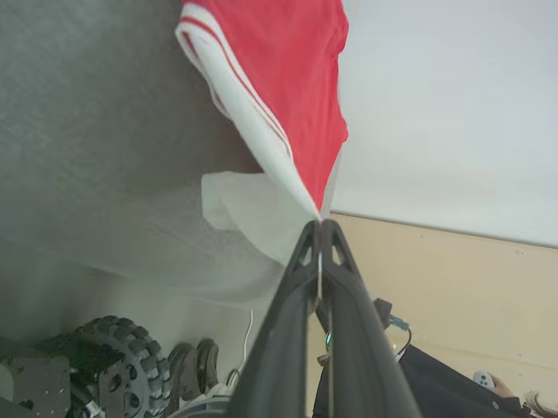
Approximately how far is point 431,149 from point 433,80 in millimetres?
275

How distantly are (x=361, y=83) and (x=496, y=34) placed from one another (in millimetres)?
342

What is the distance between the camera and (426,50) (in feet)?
2.21

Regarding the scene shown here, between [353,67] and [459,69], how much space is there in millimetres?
279

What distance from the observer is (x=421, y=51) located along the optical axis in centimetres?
68.1

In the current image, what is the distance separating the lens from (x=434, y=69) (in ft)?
2.33

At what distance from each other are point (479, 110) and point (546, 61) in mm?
198

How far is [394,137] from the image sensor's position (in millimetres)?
944

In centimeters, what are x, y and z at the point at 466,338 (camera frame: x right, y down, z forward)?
(70.0, 48.7, 94.3)

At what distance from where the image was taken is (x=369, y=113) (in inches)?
35.07

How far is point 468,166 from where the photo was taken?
87.4 cm

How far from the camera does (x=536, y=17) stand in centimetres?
53.6

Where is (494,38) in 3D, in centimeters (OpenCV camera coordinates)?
(50.6, -40.8, 60.3)

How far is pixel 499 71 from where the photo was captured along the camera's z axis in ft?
2.12

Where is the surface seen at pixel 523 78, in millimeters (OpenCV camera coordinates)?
(581, -317, 595)

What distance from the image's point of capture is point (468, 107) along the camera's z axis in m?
0.77
